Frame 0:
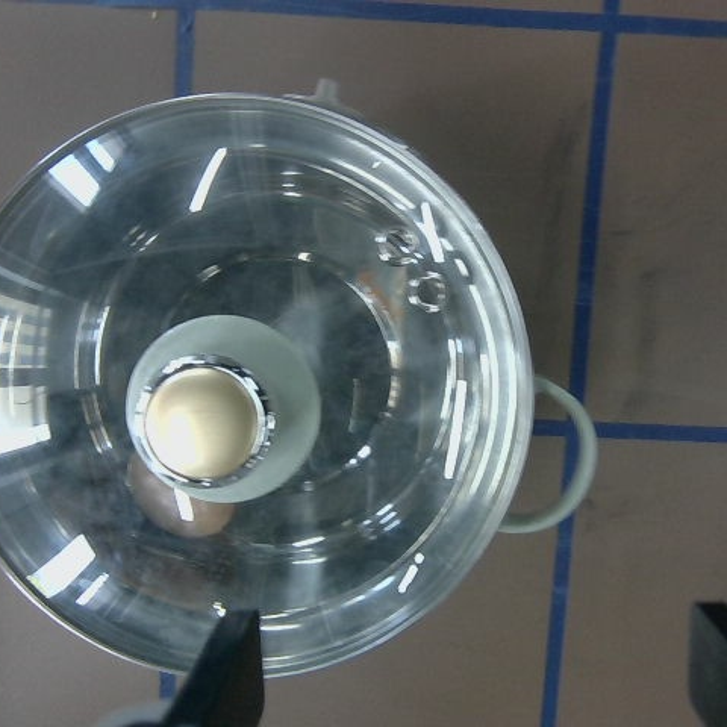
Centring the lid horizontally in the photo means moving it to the right.
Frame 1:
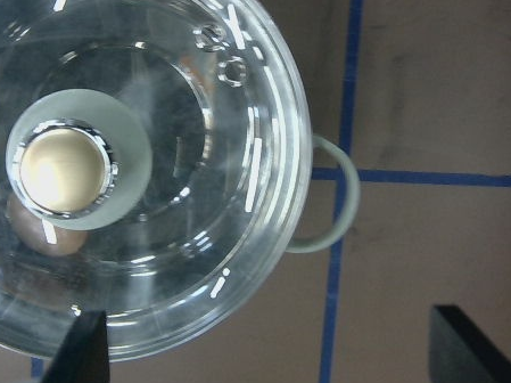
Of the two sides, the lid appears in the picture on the left.
